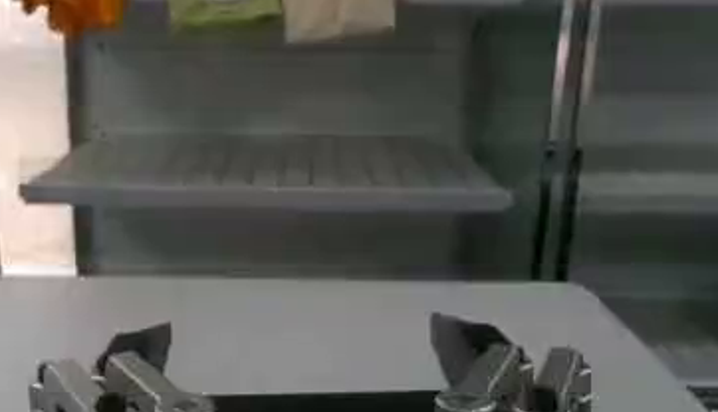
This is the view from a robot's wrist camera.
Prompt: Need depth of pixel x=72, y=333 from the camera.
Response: Pixel x=72, y=333 sits about 537 mm away.

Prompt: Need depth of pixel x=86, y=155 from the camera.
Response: Pixel x=86, y=155 sits about 1348 mm away.

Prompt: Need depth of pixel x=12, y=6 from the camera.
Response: Pixel x=12, y=6 sits about 1610 mm away.

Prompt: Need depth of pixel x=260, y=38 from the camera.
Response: Pixel x=260, y=38 sits about 1473 mm away.

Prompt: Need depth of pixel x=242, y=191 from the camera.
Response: Pixel x=242, y=191 sits about 1179 mm away.

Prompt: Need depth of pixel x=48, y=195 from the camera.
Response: Pixel x=48, y=195 sits about 1157 mm away.

